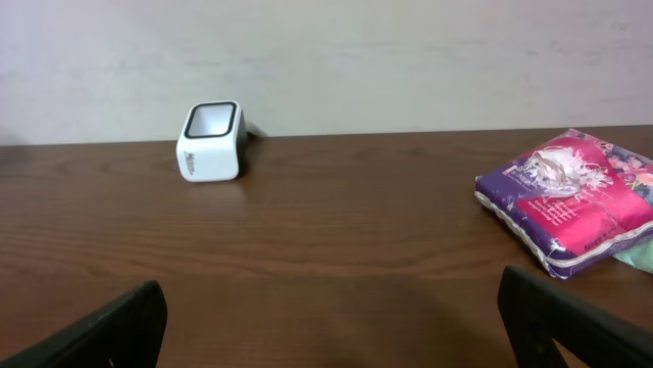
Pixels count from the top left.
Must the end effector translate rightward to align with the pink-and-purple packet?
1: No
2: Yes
2
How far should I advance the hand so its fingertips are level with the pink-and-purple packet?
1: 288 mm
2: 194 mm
2
